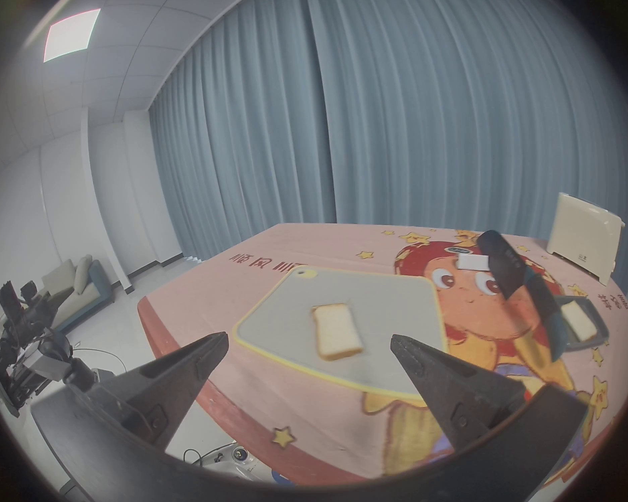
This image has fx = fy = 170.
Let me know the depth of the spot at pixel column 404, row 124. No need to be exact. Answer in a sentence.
Its depth is about 0.71m.
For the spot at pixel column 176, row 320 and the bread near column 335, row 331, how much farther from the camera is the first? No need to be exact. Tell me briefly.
Roughly 0.05m farther from the camera.
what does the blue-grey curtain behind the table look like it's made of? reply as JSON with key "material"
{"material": "fabric"}
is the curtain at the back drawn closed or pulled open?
The curtain is drawn closed.
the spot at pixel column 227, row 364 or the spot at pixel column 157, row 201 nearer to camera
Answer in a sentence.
I'd say the spot at pixel column 227, row 364.
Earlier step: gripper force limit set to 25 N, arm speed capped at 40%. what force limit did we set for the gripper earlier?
The gripper force limit was set to 25 N.
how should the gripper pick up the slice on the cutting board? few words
Gently, by the edges, without squashing it.
